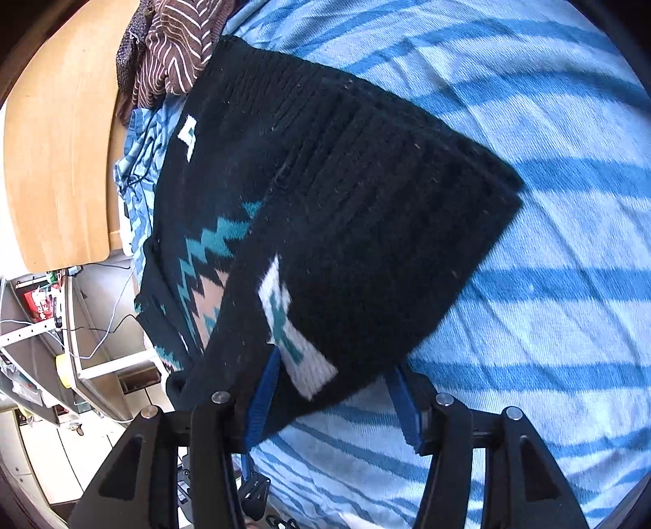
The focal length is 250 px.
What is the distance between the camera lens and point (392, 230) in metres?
0.09

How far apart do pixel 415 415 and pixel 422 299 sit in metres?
0.05

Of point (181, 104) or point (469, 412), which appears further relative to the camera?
point (181, 104)

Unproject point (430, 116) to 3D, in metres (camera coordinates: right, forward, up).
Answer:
(0.041, 0.078, 0.066)

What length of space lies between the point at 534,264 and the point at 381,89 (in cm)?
9.7

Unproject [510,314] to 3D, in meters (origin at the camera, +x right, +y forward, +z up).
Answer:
(0.073, 0.080, -0.014)

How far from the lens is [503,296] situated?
80 millimetres

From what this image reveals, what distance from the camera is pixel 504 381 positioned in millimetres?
85

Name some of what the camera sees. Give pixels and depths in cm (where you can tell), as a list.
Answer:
- sweater [334, 195]: 10.8 cm
- blanket [549, 285]

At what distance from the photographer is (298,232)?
12.3cm

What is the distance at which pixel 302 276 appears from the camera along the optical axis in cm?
12.3

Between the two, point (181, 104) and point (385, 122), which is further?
point (181, 104)

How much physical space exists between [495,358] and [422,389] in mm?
38

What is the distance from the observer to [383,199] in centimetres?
9.4

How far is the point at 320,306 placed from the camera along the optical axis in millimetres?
121

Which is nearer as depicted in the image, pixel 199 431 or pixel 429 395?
pixel 199 431

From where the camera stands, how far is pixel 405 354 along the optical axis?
4.24 inches

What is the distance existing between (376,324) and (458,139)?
0.09 m
